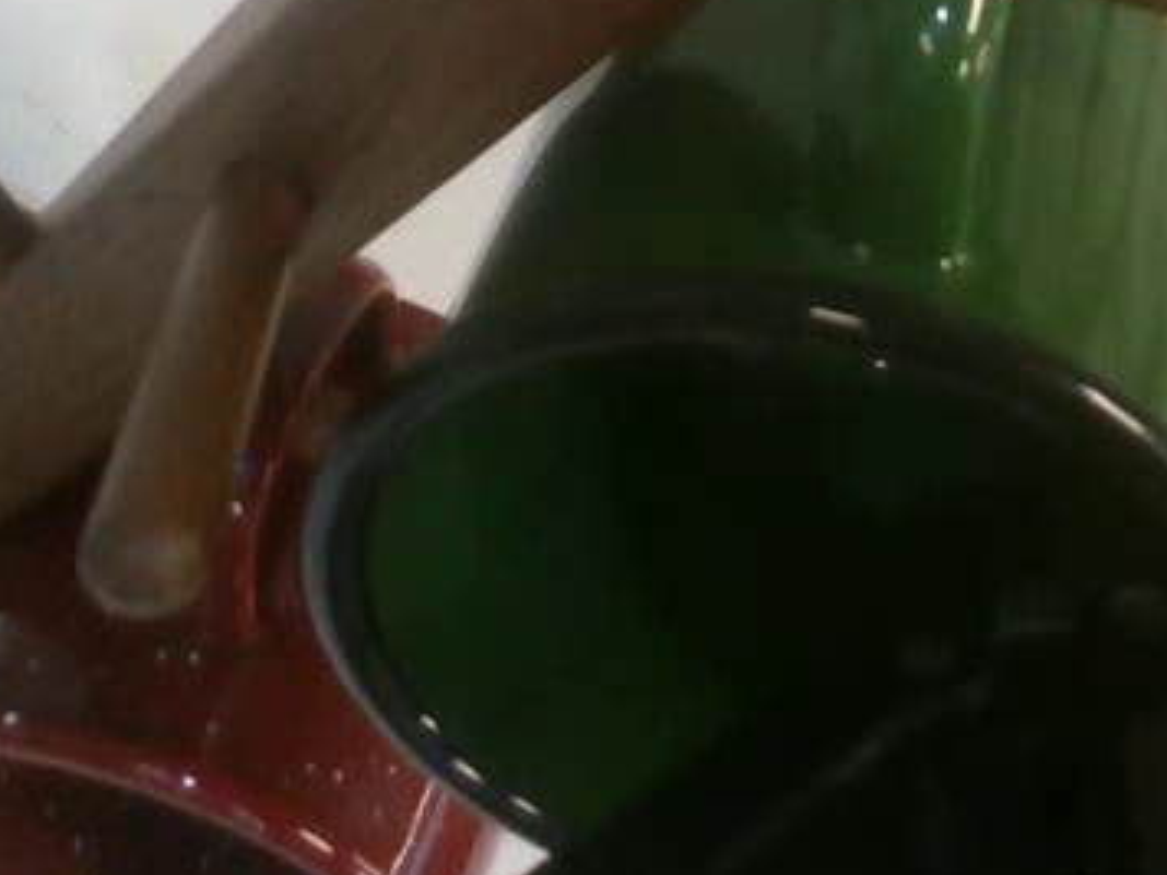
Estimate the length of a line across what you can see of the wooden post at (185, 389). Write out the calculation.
Real size ~ 1.0 cm
Edges: (141, 377), (252, 409)
Size in the image = sqrt((252 - 141)**2 + (409 - 377)**2) = 116 px
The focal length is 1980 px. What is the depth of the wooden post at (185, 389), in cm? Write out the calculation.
Distance from the camera = focal length * real size / size in the image = 1980 * 1.0 / 116 = 17.1 cm
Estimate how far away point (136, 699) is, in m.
0.260
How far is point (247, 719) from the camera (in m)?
0.261
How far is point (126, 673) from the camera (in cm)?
26.3
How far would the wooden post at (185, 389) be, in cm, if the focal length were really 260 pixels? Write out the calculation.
Distance from the camera = focal length * real size / size in the image = 260 * 1.0 / 116 = 2.2 cm
